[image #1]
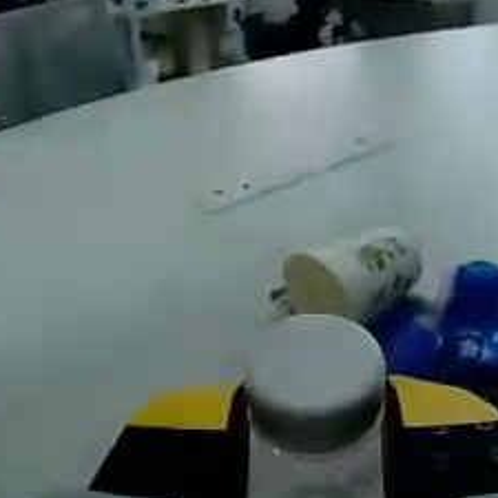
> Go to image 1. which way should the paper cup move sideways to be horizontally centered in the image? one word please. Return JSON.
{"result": "left"}
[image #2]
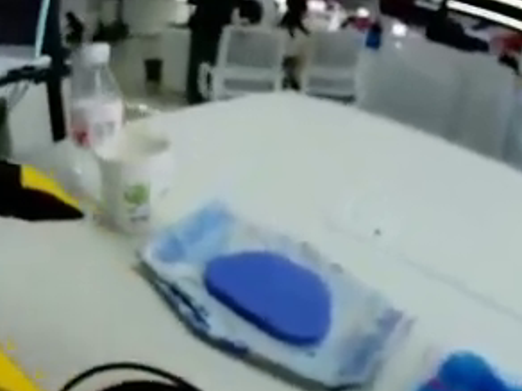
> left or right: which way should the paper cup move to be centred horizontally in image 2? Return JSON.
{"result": "right"}
